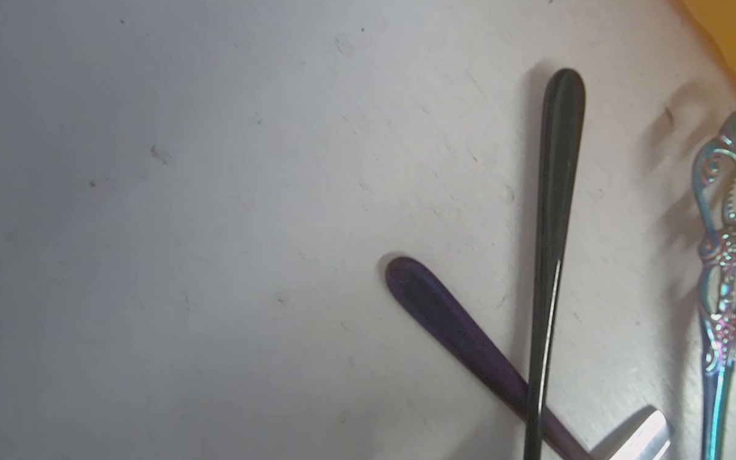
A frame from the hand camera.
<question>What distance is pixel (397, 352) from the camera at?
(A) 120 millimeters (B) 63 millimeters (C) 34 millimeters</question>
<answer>(A) 120 millimeters</answer>
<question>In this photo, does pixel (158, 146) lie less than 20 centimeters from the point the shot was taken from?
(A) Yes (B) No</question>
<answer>(A) Yes</answer>
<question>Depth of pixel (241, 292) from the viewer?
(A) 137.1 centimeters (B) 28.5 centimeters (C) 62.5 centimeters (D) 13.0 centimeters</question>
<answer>(D) 13.0 centimeters</answer>
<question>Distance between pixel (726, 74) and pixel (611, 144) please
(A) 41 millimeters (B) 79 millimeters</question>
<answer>(A) 41 millimeters</answer>
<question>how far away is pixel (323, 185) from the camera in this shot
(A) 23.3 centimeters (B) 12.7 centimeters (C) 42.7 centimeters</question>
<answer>(B) 12.7 centimeters</answer>
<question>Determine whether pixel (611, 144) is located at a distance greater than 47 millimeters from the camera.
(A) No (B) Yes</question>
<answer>(B) Yes</answer>
